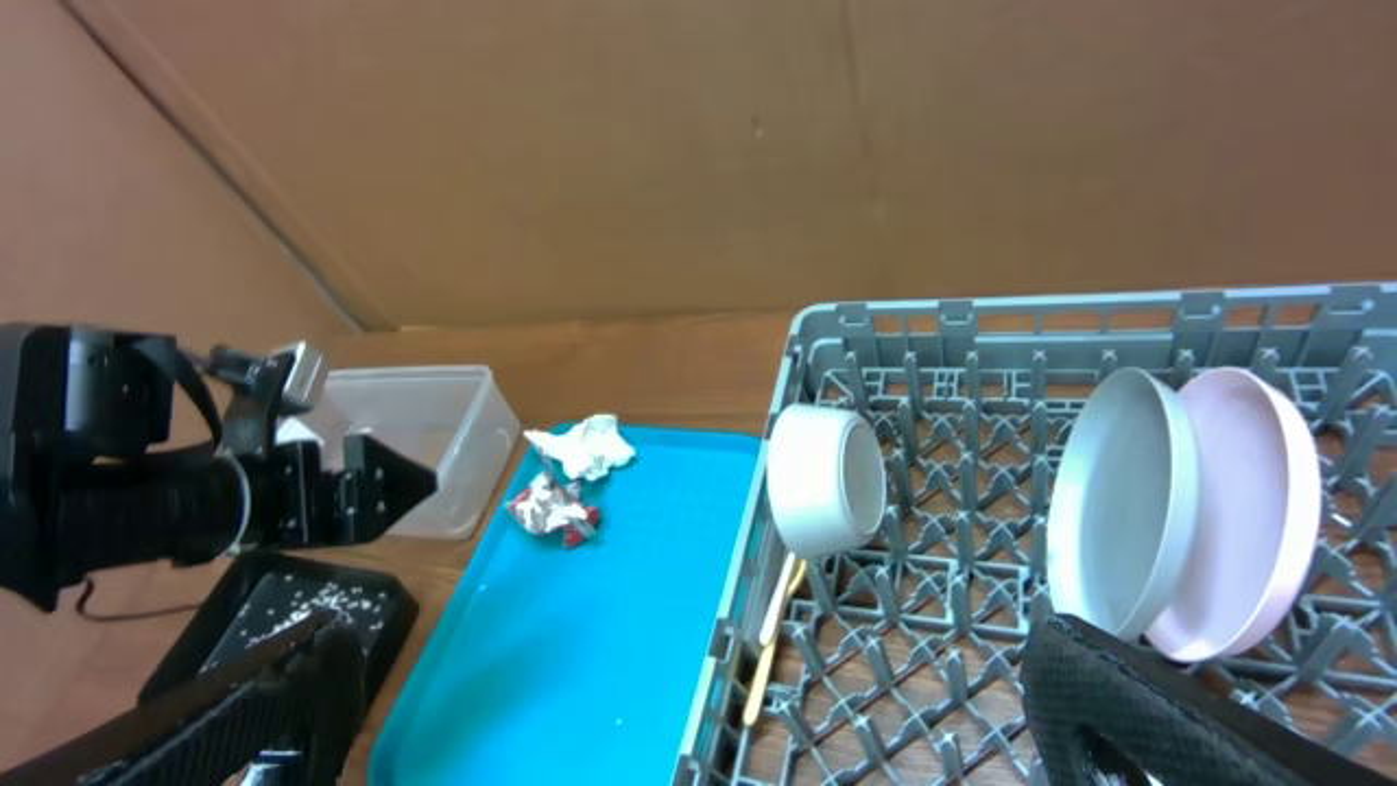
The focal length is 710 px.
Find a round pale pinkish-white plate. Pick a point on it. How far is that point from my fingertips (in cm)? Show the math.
Where the fingertips would meet: at (690, 650), depth ≈ 9.5 cm
Round pale pinkish-white plate: at (1258, 459), depth ≈ 40.1 cm
Ahead = object depth - fingertip depth = 40.1 - 9.5 = 30.6 cm
Right of the fingertips ≈ 32.4 cm
Down from the fingertips ≈ 0.5 cm
Distance = √(ahead² + right² + down²) = √(30.6² + 32.4² + 0.5²) = 44.6 cm
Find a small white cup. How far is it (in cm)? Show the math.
Location: (826, 479)
Edges: (826, 407), (826, 553)
Apparent span = 553 - 407 = 146 px
Physical span ≈ 10.3 cm
Depth = focal length × physical span / apparent span = 710 × 10.3 / 146 = 50.1 cm
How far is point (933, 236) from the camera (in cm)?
72.6
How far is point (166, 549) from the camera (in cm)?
37.0
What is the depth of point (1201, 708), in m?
0.066
